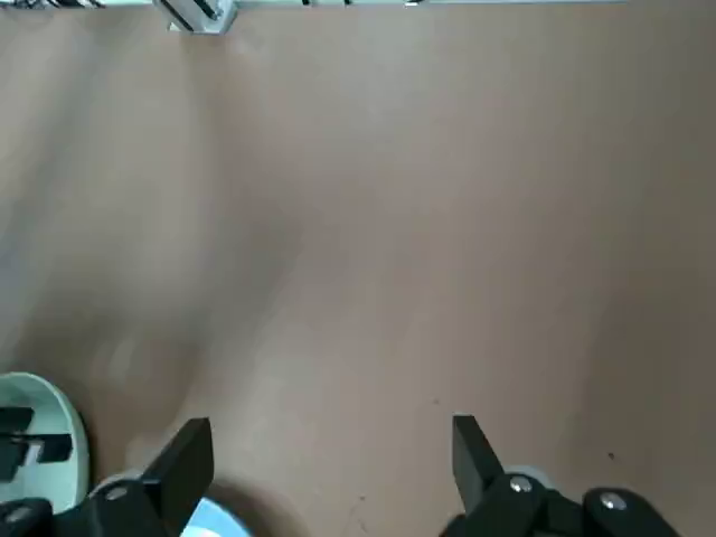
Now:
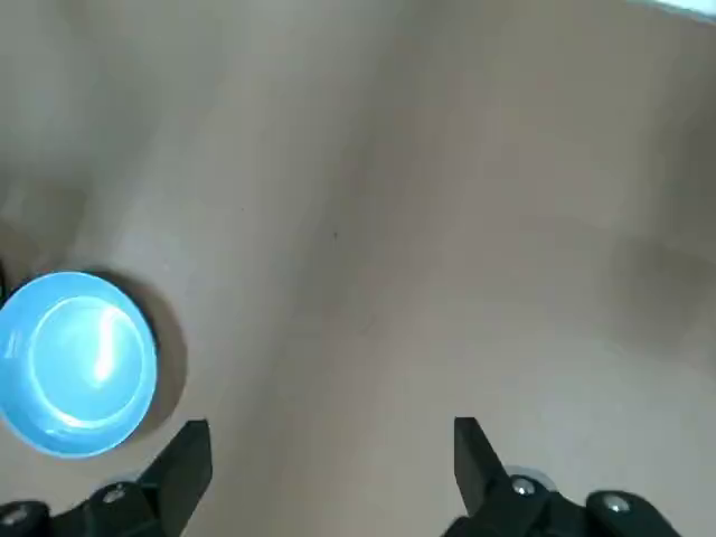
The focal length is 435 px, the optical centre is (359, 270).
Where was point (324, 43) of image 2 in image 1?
[566, 148]
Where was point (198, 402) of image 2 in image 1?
out of view
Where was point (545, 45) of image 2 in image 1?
out of view
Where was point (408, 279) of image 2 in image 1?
out of view
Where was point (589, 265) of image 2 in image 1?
out of view
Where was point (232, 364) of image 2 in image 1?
out of view
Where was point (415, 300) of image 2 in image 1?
out of view
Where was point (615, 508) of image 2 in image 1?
on the gripper
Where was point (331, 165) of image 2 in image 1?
[596, 331]
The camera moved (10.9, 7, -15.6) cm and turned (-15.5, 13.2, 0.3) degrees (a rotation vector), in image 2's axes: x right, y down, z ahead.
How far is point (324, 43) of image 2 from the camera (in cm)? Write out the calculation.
Match in image 1: (566, 148)
Lens distortion: small
With the camera's turn undone = (566, 148) rotated by (15.5, -13.2, -0.3) degrees = (469, 23)
Shift in x = 469 − 324 = 145 px
Pixels from centre = 469 − 359 = 110 px
Depth = (focal length × move right − pixels from centre × move ahead) / shift = (435 × 10.9 − 110 × (-15.6)) / 145 = (4741.5 − (-1716)) / 145 = 6457.5 / 145 = 44.5 cm
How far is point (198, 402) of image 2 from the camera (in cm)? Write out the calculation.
Match in image 1: out of view, so can't triangulate
Depth ≈ 46.9 cm
